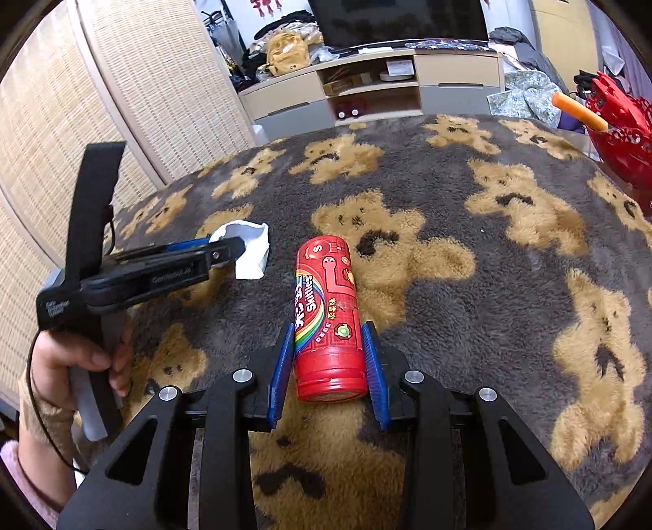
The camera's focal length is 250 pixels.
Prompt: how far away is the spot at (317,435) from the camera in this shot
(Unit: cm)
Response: Around 11 centimetres.

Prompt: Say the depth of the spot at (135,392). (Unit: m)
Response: About 0.15 metres.

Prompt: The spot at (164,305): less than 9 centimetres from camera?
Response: No.

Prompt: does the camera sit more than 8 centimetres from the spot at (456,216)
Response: Yes.

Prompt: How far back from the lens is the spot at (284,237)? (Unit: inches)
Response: Close to 8 inches.

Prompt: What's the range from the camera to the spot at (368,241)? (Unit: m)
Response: 0.18 metres, roughly.

